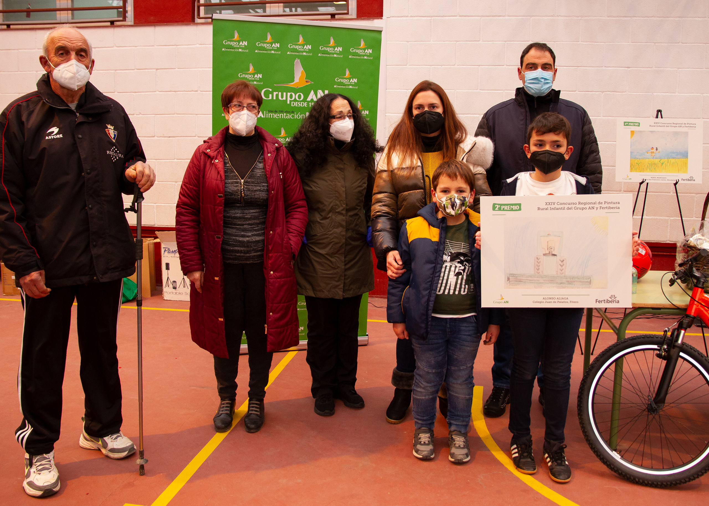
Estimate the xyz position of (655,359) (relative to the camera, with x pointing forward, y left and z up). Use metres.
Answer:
(4.34, -2.62, -0.93)

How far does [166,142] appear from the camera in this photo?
6316 mm

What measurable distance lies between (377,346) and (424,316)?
85.0 inches

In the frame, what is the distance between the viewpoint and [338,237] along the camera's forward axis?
3.00 m

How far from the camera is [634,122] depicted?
4.45 meters

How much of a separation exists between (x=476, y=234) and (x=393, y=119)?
382cm

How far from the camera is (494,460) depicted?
8.55 feet

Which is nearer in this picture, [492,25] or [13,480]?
[13,480]

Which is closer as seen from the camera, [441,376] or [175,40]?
[441,376]

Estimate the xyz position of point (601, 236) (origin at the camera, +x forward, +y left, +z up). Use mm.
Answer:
(2221, -1099, 75)

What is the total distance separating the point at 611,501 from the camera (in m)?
2.26

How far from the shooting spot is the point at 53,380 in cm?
231

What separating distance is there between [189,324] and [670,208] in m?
5.39

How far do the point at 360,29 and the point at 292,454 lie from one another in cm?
315

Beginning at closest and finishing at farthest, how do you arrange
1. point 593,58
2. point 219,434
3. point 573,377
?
point 219,434
point 573,377
point 593,58

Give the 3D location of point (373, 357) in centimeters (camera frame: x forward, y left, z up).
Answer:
(420, -16, -88)

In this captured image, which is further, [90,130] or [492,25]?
[492,25]

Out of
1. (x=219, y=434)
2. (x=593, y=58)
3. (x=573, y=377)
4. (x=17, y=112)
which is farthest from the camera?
(x=593, y=58)

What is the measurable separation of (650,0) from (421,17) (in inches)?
96.9

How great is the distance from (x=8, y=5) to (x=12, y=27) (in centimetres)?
44

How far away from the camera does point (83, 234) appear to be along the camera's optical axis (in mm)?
2293

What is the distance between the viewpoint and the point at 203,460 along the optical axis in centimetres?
258

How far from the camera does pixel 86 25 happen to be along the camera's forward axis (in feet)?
20.7
